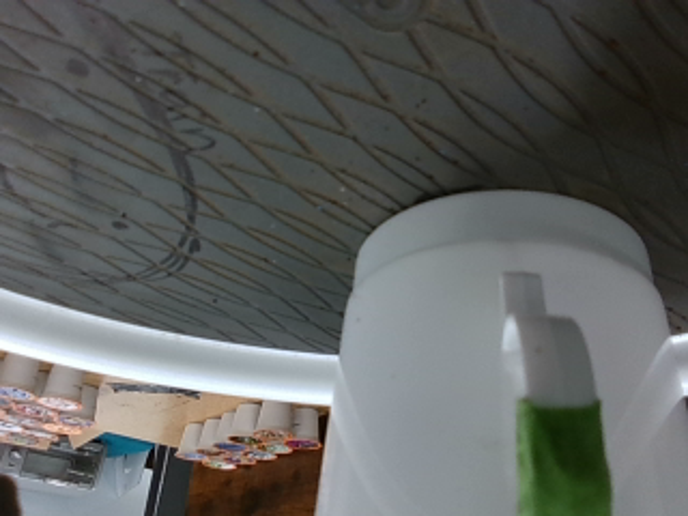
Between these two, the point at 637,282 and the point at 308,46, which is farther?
the point at 637,282

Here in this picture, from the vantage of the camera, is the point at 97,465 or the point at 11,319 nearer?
the point at 11,319

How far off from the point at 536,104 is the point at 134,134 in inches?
2.74

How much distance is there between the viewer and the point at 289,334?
187mm

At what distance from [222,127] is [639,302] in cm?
8.0

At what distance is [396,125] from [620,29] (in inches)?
1.45

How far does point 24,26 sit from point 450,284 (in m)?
0.08

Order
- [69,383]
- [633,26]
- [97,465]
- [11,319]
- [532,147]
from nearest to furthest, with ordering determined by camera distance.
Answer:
[633,26]
[532,147]
[11,319]
[69,383]
[97,465]

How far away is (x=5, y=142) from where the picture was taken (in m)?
0.12

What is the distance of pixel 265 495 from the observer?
3.008 feet

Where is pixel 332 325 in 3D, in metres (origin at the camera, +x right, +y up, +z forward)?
(-0.006, -0.019, 0.181)

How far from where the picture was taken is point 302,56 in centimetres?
10.0

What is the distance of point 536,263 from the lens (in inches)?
4.53

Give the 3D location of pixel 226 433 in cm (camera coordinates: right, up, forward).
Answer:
(-16.7, -23.0, 85.8)

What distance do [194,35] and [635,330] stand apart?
0.09 m

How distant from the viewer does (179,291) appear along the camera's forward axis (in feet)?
0.56

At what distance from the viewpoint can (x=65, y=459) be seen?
2.77m

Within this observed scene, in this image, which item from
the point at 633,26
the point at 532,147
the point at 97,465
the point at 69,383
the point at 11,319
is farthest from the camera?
the point at 97,465

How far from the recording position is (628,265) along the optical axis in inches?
4.79

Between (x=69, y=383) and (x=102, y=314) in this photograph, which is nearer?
(x=102, y=314)

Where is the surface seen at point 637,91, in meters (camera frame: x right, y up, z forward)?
(0.043, 0.025, 0.101)

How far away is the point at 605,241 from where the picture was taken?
0.12 meters
